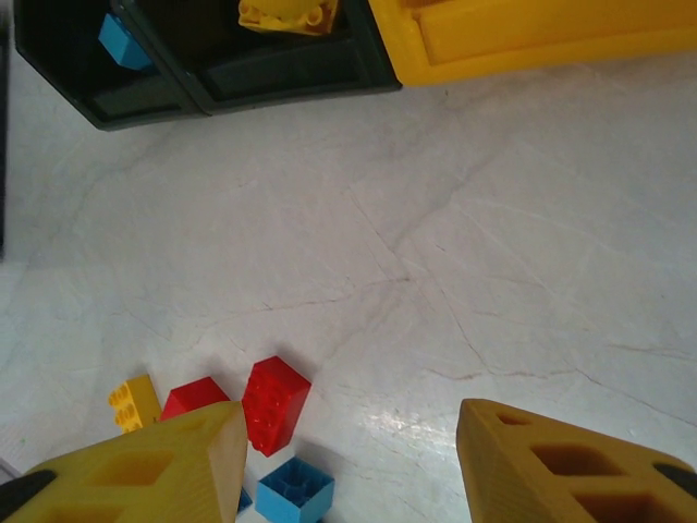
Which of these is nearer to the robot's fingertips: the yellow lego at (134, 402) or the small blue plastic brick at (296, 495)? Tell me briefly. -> Pretty sure it's the small blue plastic brick.
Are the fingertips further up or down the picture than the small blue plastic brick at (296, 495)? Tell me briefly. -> In the picture, the fingertips appear further up.
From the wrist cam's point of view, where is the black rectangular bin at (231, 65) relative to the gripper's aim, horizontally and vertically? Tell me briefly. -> 5.7 cm to the left and 6.7 cm up.
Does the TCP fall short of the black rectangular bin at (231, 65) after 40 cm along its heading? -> no
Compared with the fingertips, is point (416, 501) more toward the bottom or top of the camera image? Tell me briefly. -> Point (416, 501) is nearer the bottom of the camera image than the fingertips.
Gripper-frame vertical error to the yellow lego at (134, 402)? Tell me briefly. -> Move the gripper 17.1 cm down.
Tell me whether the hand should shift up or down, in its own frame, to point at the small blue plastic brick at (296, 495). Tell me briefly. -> Move the gripper down.
